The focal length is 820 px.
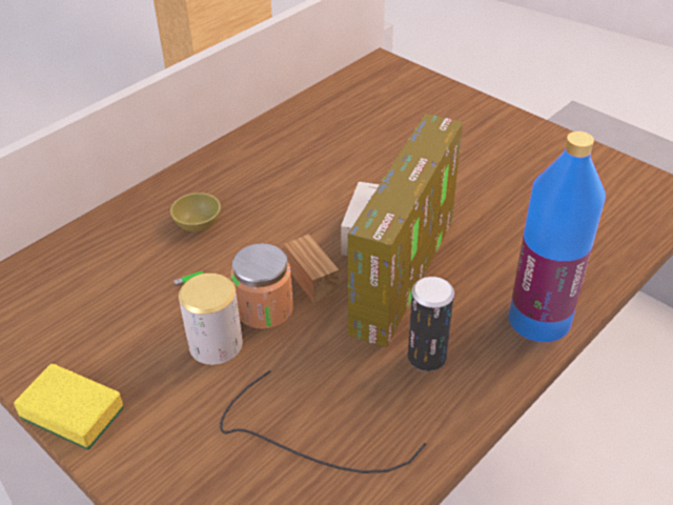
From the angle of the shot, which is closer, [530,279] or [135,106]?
[530,279]

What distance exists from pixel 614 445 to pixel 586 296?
798 mm

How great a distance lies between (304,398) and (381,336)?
0.453 ft

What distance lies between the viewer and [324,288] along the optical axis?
1.197 metres

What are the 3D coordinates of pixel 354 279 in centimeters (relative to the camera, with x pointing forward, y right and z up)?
(107.4, 2.4, -3.5)

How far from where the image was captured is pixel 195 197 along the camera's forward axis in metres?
1.347

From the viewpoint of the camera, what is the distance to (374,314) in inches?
43.38

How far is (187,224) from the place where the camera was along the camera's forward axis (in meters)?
1.288

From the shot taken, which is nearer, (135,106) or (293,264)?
(293,264)

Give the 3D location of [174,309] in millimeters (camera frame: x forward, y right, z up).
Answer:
(1197, -238, -84)

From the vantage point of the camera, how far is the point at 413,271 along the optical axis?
116.7cm

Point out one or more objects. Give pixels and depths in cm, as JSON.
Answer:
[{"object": "can", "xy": [210, 318], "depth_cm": 105.3}, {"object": "block", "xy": [311, 268], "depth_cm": 119.0}]

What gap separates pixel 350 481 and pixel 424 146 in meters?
0.471

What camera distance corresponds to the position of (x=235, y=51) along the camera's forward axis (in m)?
1.446

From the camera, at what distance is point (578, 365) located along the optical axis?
203.3cm

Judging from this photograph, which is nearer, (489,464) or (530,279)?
(530,279)

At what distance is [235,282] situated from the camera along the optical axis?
112.5cm

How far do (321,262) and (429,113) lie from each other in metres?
0.507
